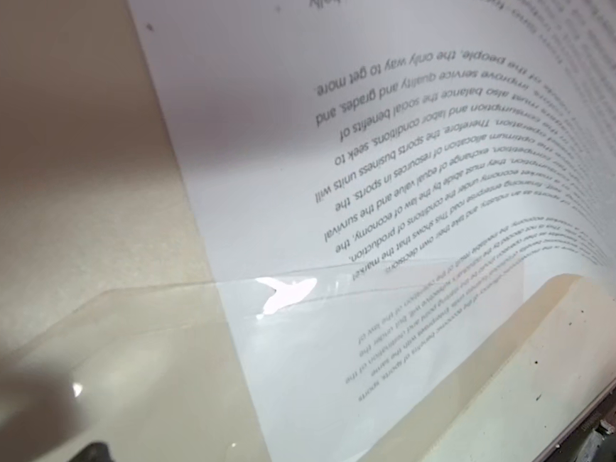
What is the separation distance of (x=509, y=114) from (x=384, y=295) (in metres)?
0.068

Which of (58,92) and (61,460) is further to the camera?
(61,460)

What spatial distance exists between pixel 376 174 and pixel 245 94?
4.7 centimetres

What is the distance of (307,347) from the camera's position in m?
0.146

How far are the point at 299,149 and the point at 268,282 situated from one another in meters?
0.034

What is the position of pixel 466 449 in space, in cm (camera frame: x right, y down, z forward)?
(8.8, 11.1, 26.2)

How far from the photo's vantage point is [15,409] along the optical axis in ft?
0.332

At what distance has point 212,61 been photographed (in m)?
0.094

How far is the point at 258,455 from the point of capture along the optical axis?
15.2cm

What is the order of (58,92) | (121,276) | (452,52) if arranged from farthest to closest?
(452,52) → (121,276) → (58,92)

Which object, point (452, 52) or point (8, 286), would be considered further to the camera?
point (452, 52)

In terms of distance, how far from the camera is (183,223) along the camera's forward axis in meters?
0.106

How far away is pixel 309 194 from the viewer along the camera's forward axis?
122mm

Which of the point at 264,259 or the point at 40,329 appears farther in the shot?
the point at 264,259

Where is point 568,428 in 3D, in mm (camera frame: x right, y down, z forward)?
(219, 153, 393)

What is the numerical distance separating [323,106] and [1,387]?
0.085 meters

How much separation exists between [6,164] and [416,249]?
116 mm

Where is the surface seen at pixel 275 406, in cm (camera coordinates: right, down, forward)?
(-0.9, 4.9, 14.7)

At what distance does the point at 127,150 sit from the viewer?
93mm

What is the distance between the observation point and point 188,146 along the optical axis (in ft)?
0.325

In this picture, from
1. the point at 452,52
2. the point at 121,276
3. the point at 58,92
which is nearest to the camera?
the point at 58,92

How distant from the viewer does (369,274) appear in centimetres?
14.9
